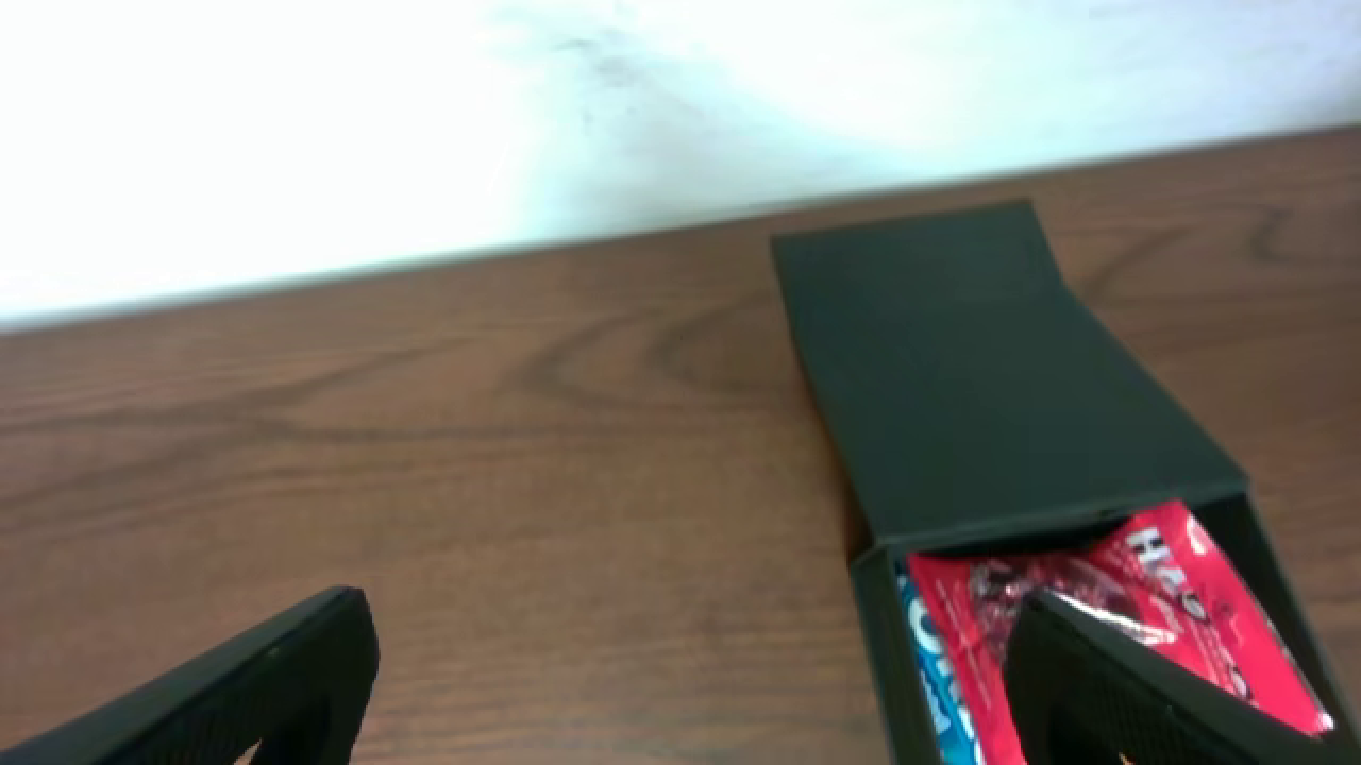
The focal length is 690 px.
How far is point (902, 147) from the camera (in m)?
0.51
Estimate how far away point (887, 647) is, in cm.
37.9
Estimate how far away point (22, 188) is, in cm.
43.7
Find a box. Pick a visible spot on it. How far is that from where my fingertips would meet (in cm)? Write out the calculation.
Where the fingertips would meet: at (678, 627), depth ~ 9.5 cm
Box: at (1013, 436), depth ~ 39.2 cm
Ahead = object depth - fingertip depth = 39.2 - 9.5 = 29.7 cm
Right of the fingertips ~ 18.7 cm
Down from the fingertips ~ -0.3 cm
Distance = sqrt(ahead**2 + right**2 + down**2) = sqrt(29.7**2 + 18.7**2 + (-0.3)**2) = 35.1 cm
